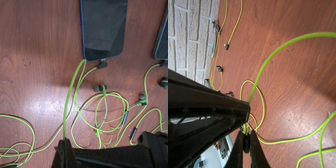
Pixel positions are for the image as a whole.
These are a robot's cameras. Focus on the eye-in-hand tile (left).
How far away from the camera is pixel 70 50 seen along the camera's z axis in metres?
0.162

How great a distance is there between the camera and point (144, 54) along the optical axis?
219mm

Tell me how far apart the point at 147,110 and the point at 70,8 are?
0.911 feet

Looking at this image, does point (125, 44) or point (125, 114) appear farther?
point (125, 114)

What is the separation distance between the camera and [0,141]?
0.537 feet

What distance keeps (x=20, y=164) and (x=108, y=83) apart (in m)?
0.264

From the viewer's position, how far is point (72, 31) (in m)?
0.155

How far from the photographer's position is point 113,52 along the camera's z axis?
186 millimetres

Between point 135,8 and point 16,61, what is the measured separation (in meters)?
0.209

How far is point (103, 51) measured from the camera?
7.06 inches

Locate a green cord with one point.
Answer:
(67, 100)

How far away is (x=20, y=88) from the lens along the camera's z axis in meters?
0.149

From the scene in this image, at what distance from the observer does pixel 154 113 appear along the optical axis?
0.293 m

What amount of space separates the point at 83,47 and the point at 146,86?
175mm

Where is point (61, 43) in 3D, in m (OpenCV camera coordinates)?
(-0.036, -0.060, 0.154)

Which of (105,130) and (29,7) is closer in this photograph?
(29,7)

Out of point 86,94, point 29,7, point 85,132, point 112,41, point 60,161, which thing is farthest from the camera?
point 85,132

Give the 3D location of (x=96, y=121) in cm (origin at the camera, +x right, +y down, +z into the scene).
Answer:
(2.7, 8.3, 23.3)
